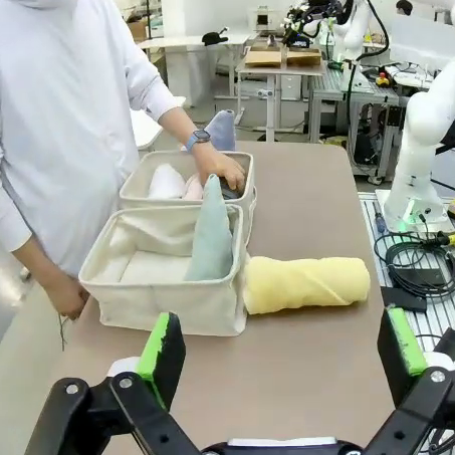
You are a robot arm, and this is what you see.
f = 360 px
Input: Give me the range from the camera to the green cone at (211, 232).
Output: Approximately 63.5 centimeters
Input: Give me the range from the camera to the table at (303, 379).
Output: Approximately 55.5 centimeters
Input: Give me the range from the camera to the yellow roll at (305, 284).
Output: Approximately 63.1 centimeters
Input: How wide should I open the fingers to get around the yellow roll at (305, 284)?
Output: Approximately 8.6 centimeters
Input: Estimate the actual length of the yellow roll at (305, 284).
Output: Approximately 22.7 centimeters
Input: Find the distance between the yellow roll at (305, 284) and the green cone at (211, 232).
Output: Approximately 19.0 centimeters
